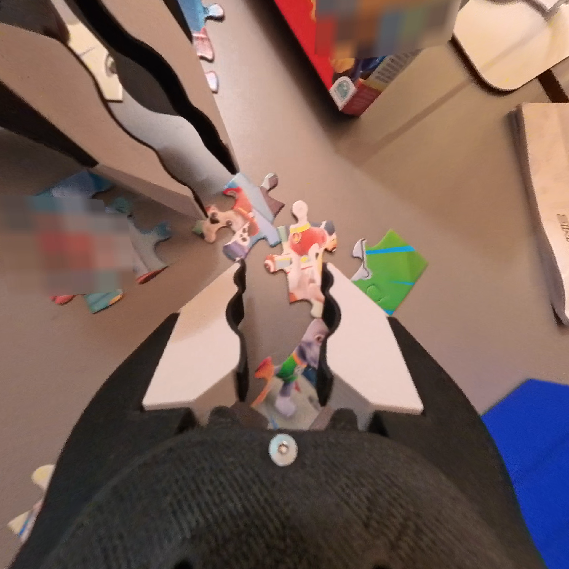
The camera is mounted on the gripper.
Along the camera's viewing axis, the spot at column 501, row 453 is 0.16 m out.
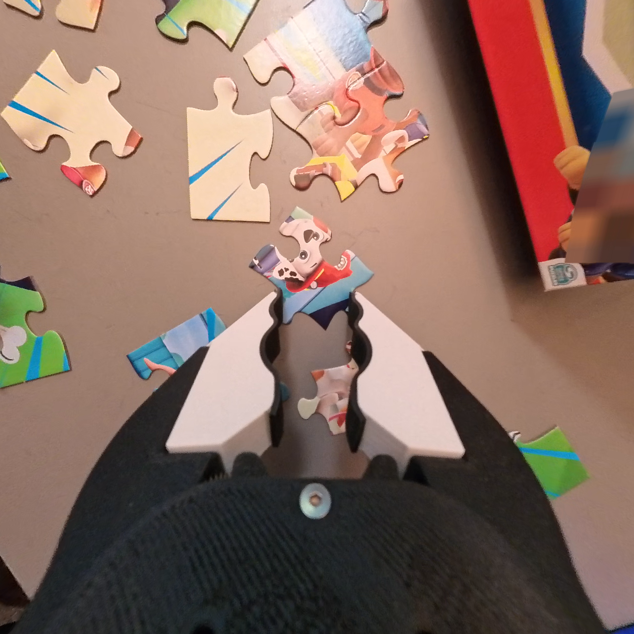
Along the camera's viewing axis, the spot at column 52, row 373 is 0.16 m out.
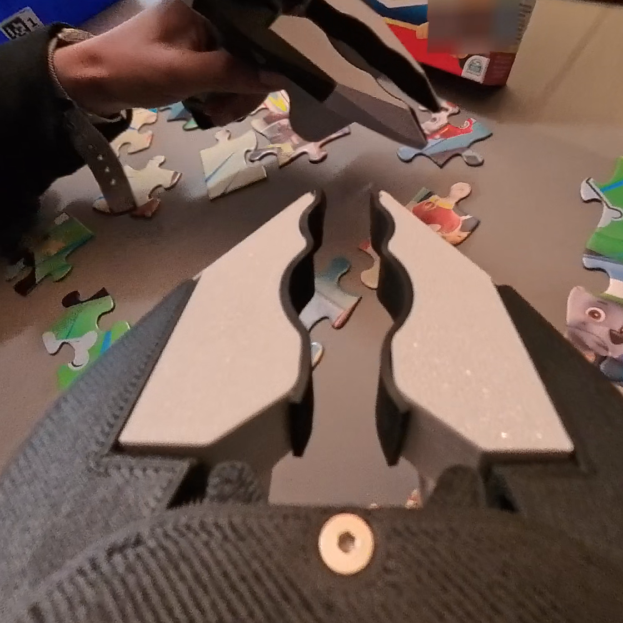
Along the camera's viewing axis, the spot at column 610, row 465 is 0.06 m out.
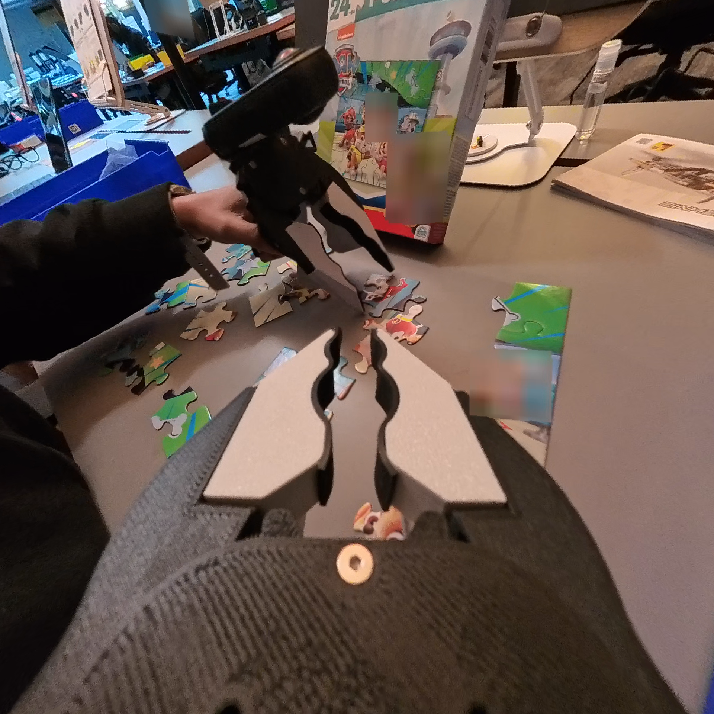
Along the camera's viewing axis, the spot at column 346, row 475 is 0.21 m out.
